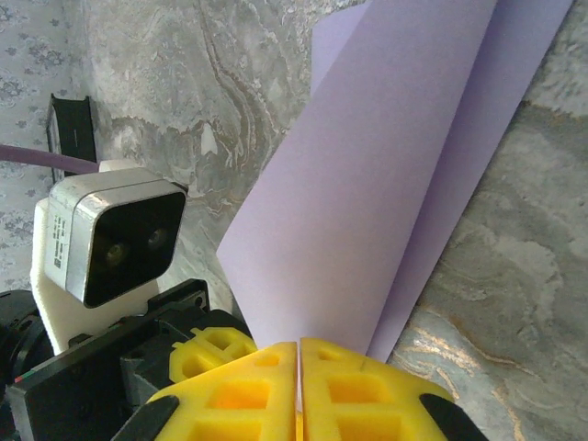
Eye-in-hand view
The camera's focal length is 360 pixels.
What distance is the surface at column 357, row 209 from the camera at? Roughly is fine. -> 0.09 m.
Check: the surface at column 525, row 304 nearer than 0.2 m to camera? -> yes
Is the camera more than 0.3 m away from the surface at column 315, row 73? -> no
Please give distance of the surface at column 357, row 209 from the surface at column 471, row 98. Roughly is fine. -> ~0.04 m
